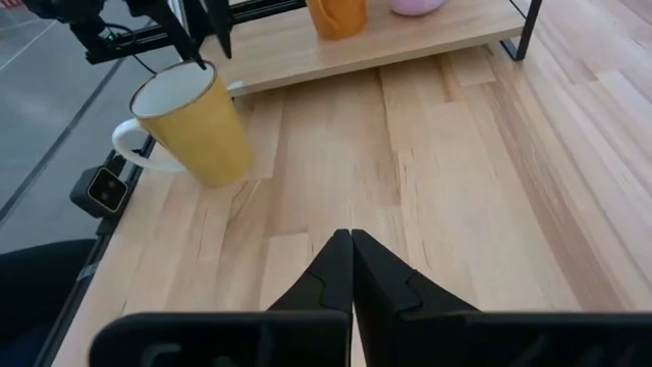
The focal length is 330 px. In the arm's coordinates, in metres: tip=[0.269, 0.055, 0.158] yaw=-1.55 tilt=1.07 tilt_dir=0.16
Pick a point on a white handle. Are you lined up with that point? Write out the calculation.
White handle: pixel (129, 126)
Spot straight below the gripper: (394, 362)
Error right in the image ≈ -0.233 m
Error up in the image ≈ 0.204 m
Image right, in the arm's axes = (cos(yaw), sin(yaw)) = (cos(-1.55), sin(-1.55)) = (0.021, -1.000)
Image up, in the arm's axes = (-sin(yaw), cos(yaw)) = (1.000, 0.021)
Move = error right × image right + error up × image up = -0.233 × (0.021, -1.000) + 0.204 × (1.000, 0.021) = (0.199, 0.237) m
Target = tip + move = (0.269, 0.055) + (0.199, 0.237) = (0.468, 0.292) m
Length of the move = √(0.199² + 0.237²) = 0.309 m
Lined up (within 0.02 m)? 0.309 ≥ 0.02, so no
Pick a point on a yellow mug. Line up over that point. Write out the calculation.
Yellow mug: pixel (181, 108)
Spot straight below the gripper: (394, 362)
Error right in the image ≈ -0.161 m
Error up in the image ≈ 0.194 m
Image right, in the arm's axes = (cos(yaw), sin(yaw)) = (cos(-1.55), sin(-1.55)) = (0.021, -1.000)
Image up, in the arm's axes = (-sin(yaw), cos(yaw)) = (1.000, 0.021)
Move = error right × image right + error up × image up = -0.161 × (0.021, -1.000) + 0.194 × (1.000, 0.021) = (0.191, 0.165) m
Target = tip + move = (0.269, 0.055) + (0.191, 0.165) = (0.460, 0.220) m
Length of the move = √(0.191² + 0.165²) = 0.252 m
Lined up before the move (within 0.02 m)? 0.252 ≥ 0.02, so no
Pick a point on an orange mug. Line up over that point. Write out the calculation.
Orange mug: pixel (338, 15)
Spot straight below the gripper: (394, 362)
Error right in the image ≈ -0.014 m
Error up in the image ≈ 0.381 m
Image right, in the arm's axes = (cos(yaw), sin(yaw)) = (cos(-1.55), sin(-1.55)) = (0.021, -1.000)
Image up, in the arm's axes = (-sin(yaw), cos(yaw)) = (1.000, 0.021)
Move = error right × image right + error up × image up = -0.014 × (0.021, -1.000) + 0.381 × (1.000, 0.021) = (0.381, 0.022) m
Target = tip + move = (0.269, 0.055) + (0.381, 0.022) = (0.650, 0.077) m
Length of the move = √(0.381² + 0.022²) = 0.382 m
Lined up before the move (within 0.02 m)? 0.382 ≥ 0.02, so no
